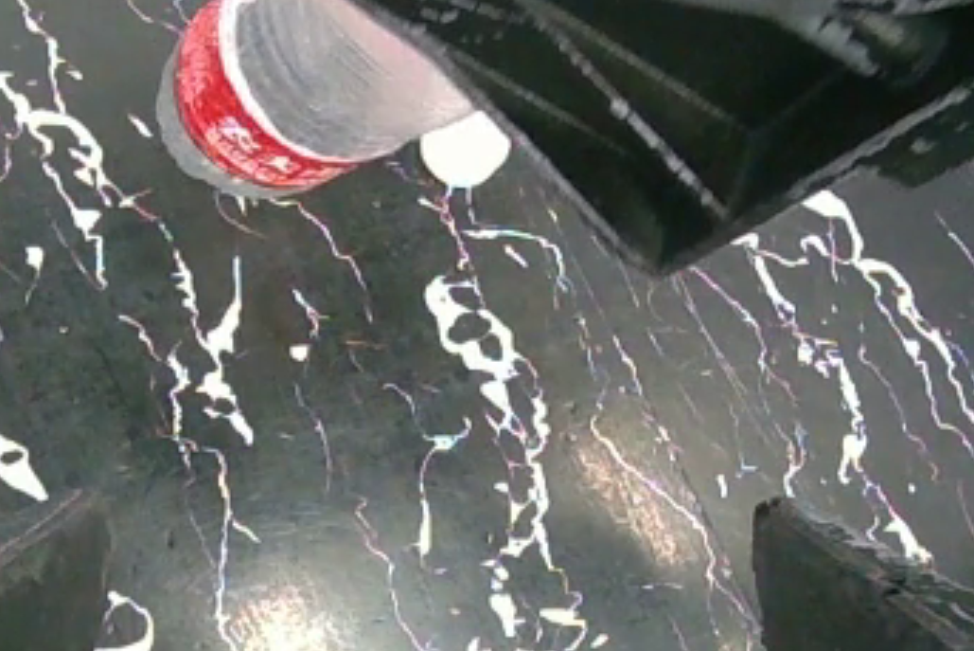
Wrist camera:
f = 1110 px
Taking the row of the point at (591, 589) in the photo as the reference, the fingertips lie above it.
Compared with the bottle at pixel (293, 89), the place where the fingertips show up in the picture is lower.
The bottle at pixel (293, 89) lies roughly 159 millimeters from the fingertips.
